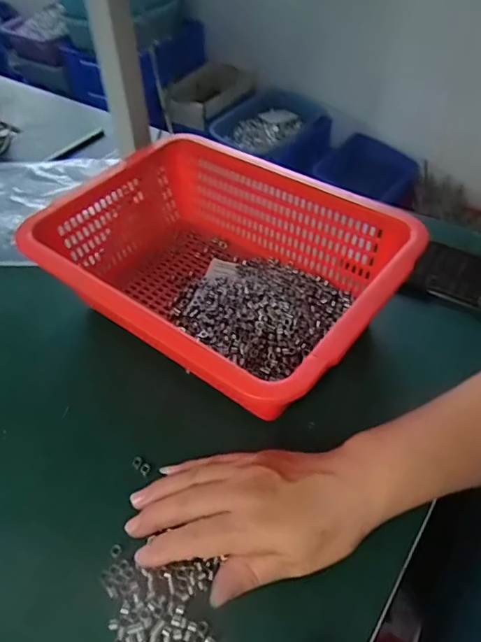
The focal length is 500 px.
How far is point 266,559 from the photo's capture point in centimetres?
31.8

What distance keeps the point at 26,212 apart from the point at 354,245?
41.4 cm

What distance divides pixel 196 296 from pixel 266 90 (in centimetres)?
163.2

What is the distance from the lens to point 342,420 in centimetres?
59.4

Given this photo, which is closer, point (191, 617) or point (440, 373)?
point (191, 617)

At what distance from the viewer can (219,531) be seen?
32.5cm

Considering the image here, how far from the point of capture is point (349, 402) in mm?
585

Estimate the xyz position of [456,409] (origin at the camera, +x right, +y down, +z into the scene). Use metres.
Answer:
(0.146, 0.060, 0.339)

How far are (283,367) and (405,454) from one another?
0.131m

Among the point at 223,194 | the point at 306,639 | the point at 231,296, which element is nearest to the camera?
the point at 306,639

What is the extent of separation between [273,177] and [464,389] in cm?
27.2

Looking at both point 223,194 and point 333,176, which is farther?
point 333,176

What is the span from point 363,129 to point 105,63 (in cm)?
168.4

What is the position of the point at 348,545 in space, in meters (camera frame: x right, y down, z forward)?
(0.069, 0.143, 0.321)

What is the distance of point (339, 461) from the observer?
34.1cm

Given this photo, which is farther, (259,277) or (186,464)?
(259,277)

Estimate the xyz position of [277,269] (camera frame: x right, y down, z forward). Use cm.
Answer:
(3.9, -5.4, 52.9)

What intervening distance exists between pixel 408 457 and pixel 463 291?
0.232 metres

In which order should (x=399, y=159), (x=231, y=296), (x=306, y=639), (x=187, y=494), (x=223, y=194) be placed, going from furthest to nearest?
(x=399, y=159), (x=223, y=194), (x=231, y=296), (x=187, y=494), (x=306, y=639)

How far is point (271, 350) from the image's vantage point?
434 mm

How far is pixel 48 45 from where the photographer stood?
6.548ft

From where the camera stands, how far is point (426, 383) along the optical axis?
552 mm

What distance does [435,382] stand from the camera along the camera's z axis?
54.7 centimetres
